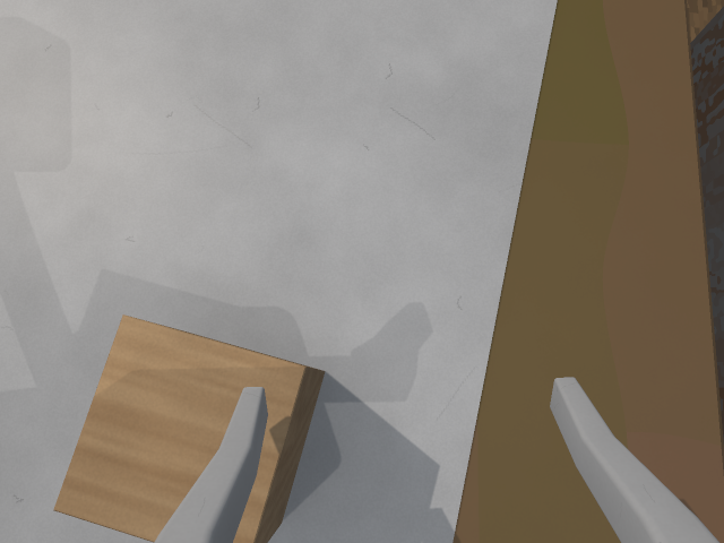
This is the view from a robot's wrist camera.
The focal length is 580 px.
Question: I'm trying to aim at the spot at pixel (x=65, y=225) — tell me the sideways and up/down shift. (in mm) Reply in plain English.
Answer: Translate 120 millimeters to the left and 6 millimeters up.

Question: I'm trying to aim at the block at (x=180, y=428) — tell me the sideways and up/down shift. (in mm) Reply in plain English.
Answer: Translate 58 millimeters to the left and 12 millimeters down.

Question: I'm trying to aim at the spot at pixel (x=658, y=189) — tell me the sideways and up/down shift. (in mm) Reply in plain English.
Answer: Translate 97 millimeters to the right and 19 millimeters up.

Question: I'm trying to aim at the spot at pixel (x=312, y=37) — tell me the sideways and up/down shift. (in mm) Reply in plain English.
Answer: Translate 29 millimeters to the left and 65 millimeters up.

